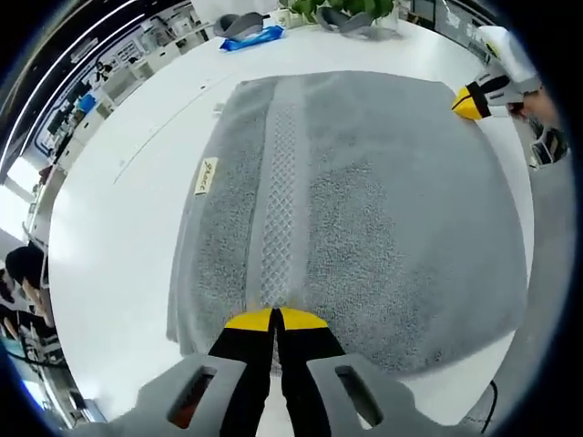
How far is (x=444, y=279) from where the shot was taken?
0.319 feet

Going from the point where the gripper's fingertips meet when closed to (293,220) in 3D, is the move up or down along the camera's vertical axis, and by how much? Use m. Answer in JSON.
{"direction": "up", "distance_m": 0.051}

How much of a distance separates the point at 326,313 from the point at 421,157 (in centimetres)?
15.4

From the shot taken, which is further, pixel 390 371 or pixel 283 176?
pixel 283 176

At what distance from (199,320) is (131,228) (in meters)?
0.146

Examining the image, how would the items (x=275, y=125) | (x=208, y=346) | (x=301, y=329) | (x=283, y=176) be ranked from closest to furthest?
(x=301, y=329)
(x=208, y=346)
(x=283, y=176)
(x=275, y=125)

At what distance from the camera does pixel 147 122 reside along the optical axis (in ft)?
0.905

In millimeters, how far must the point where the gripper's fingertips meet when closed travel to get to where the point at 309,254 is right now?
34

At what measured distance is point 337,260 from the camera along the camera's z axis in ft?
0.402

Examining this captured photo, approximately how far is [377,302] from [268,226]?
93mm

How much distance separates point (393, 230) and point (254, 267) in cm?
10.2

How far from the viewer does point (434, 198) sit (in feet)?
0.396

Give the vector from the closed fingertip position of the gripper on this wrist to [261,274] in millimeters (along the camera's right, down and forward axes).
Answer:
(-13, -14, 4)

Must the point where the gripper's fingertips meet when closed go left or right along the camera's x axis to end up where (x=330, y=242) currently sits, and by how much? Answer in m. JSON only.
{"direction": "right", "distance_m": 0.034}

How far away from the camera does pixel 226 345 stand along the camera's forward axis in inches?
2.75

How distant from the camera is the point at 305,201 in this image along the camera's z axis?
0.144m

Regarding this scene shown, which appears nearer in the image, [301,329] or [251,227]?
[301,329]

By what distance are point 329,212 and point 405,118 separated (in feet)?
0.468

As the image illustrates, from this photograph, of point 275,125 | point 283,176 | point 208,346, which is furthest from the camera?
point 275,125

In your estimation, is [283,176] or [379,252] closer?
[379,252]

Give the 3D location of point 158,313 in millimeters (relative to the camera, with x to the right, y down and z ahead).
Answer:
(-115, 84, 133)

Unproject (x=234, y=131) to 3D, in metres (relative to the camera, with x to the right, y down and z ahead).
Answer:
(-0.055, -0.100, 0.193)

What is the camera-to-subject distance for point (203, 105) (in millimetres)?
240

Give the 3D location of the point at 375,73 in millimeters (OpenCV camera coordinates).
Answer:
(136, -220, 199)

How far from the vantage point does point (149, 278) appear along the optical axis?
148 millimetres

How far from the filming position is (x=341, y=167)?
0.148m

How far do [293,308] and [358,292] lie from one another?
0.043 m
